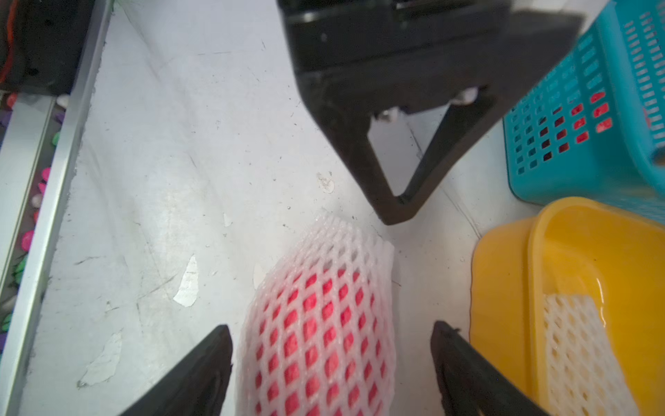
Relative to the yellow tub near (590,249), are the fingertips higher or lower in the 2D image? lower
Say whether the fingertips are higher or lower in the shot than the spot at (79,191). lower
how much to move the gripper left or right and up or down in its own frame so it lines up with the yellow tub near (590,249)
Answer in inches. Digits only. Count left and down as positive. -9.3, 1.6
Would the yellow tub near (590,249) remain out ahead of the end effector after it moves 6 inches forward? nope
